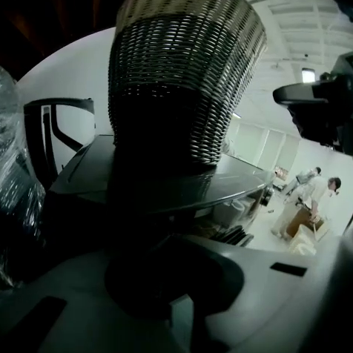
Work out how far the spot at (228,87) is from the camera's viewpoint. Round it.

Looks like 18 centimetres.

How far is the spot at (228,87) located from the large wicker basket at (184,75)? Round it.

Looks like 10 centimetres.

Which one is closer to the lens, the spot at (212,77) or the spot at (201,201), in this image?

The spot at (201,201).

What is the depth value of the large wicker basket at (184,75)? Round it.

Looks like 14 centimetres.

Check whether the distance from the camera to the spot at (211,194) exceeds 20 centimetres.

No

